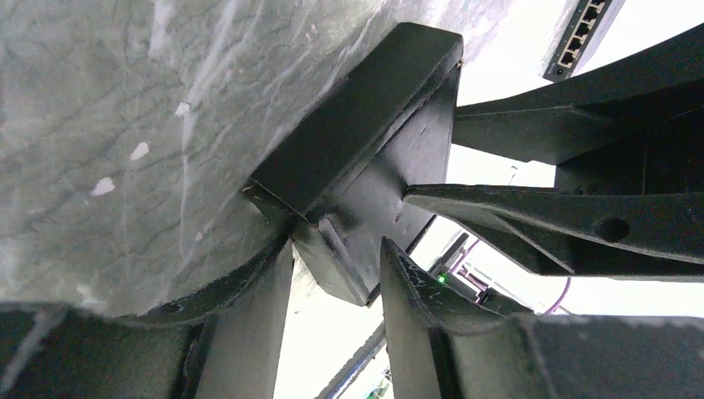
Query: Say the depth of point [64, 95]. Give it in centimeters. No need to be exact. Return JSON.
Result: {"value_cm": 6}
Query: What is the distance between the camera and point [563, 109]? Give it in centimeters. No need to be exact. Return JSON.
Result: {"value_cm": 14}
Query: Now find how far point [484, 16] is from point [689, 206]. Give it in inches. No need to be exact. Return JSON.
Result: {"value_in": 5}
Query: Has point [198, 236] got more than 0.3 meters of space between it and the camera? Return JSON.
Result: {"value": false}
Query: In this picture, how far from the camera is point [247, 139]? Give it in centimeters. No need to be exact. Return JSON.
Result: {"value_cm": 10}
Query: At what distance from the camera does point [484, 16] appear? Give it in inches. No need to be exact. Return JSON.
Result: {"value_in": 7}
